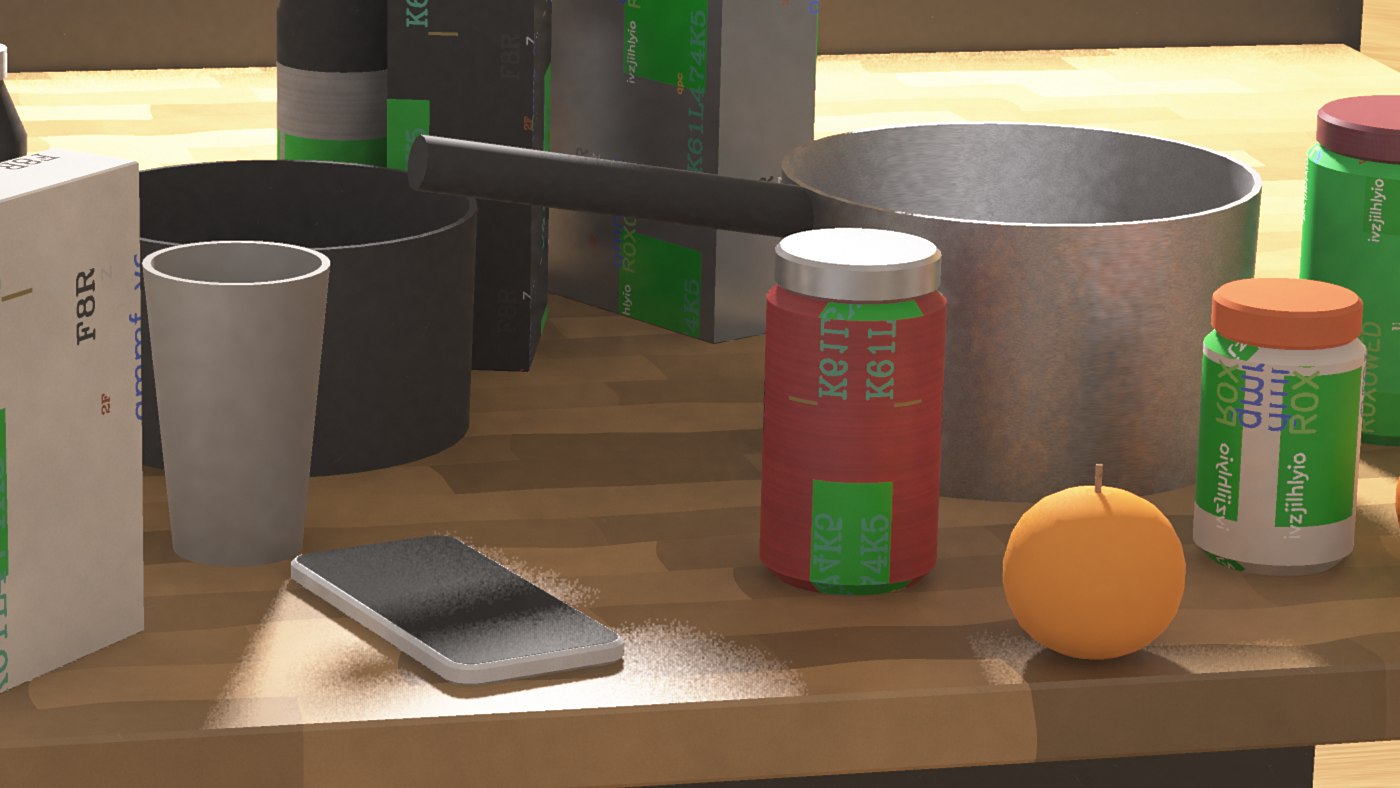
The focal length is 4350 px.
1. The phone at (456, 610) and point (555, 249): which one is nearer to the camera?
the phone at (456, 610)
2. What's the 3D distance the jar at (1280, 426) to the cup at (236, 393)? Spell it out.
thirty-nine centimetres
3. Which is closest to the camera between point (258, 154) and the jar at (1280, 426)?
the jar at (1280, 426)
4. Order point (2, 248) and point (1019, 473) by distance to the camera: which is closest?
point (2, 248)
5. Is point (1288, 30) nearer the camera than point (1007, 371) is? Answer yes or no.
no
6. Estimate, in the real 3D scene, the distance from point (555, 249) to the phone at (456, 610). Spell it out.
fifty centimetres
